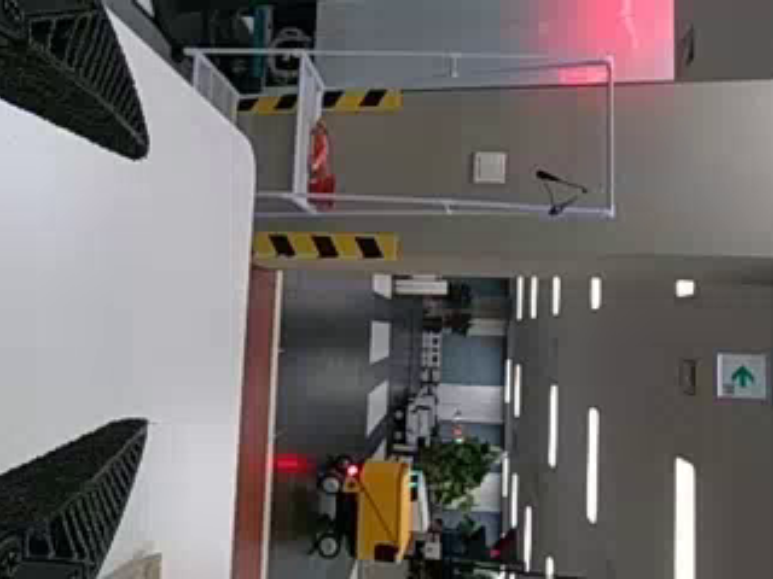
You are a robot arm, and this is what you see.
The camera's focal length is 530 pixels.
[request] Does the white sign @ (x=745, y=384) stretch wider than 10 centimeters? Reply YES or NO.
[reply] YES
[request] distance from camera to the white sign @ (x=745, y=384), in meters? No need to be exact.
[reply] It's about 2.69 meters away.
